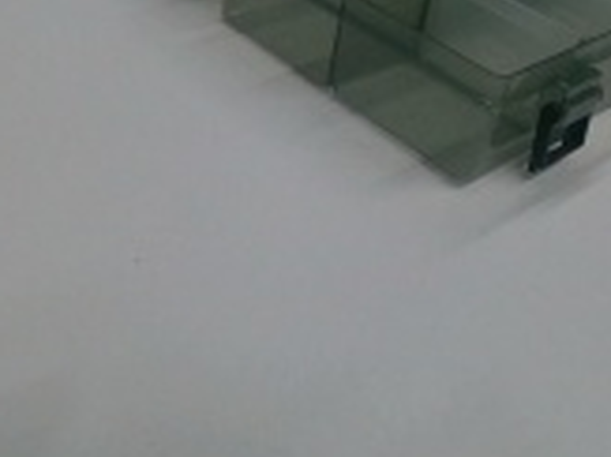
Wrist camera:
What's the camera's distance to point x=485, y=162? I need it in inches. about 10.4 in
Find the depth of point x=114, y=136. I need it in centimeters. about 26.2 cm
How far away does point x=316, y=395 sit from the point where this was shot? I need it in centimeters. about 20.0 cm
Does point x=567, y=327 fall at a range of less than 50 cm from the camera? yes
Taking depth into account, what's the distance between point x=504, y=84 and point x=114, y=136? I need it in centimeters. about 12.3 cm
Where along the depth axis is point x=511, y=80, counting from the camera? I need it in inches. about 9.4 in
